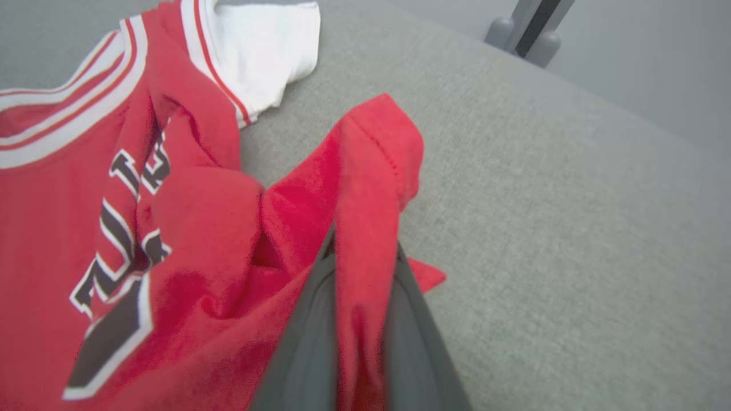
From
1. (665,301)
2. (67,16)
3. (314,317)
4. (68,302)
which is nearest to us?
(314,317)

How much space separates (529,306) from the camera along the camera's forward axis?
5.34 inches

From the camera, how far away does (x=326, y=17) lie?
0.243 metres

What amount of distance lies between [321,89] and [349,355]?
6.91 inches

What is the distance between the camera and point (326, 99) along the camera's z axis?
0.190 meters

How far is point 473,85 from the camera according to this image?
0.214m

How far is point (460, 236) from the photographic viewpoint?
150 millimetres

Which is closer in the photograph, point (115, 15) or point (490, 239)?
point (490, 239)

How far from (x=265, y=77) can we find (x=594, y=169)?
0.758ft

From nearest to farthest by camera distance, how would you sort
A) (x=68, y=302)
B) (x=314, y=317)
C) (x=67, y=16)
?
(x=314, y=317) < (x=68, y=302) < (x=67, y=16)

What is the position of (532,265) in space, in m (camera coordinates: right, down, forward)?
(0.089, 0.033, 0.145)

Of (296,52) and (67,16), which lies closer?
(296,52)

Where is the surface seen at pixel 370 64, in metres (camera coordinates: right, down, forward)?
(0.005, -0.106, 0.214)

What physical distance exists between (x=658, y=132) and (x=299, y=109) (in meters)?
0.284

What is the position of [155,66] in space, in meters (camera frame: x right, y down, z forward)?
(-0.118, -0.077, 0.154)

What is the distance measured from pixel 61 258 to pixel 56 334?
3.7 cm

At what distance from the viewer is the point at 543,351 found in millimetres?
127

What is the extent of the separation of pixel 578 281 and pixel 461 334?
0.072m

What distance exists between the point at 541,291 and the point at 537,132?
0.376 ft

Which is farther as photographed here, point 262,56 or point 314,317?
point 262,56

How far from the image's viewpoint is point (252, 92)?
0.596ft

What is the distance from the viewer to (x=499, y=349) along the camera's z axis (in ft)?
0.414

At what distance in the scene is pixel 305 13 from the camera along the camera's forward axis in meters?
0.231
